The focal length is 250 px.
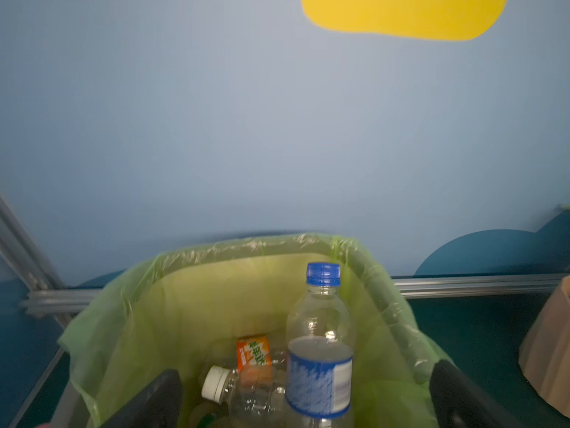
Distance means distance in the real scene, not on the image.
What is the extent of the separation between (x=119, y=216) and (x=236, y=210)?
0.20 m

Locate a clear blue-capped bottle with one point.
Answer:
(318, 347)

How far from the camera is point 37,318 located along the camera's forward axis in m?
0.48

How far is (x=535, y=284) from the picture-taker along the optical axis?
1.680 ft

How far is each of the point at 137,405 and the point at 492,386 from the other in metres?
0.62

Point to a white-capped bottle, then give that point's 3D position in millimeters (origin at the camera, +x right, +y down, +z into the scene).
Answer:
[228,389], at (-63, 186, 272)

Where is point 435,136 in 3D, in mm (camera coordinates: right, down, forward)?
(234, -110, 379)

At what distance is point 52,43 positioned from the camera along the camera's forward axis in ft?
1.04

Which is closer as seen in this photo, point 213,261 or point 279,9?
point 213,261

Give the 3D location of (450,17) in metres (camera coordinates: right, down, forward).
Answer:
(0.200, -0.218, 0.304)

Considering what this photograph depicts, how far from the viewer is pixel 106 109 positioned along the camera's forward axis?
35.5cm

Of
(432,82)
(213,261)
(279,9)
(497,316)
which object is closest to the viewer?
(213,261)

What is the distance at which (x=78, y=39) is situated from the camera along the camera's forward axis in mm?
316

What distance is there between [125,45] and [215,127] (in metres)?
0.12

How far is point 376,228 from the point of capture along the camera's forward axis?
0.47 metres

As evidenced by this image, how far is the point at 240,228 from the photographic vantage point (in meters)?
0.46

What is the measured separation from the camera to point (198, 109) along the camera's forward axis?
1.167 feet

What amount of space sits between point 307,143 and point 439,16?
0.21 meters

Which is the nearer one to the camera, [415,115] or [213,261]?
[213,261]
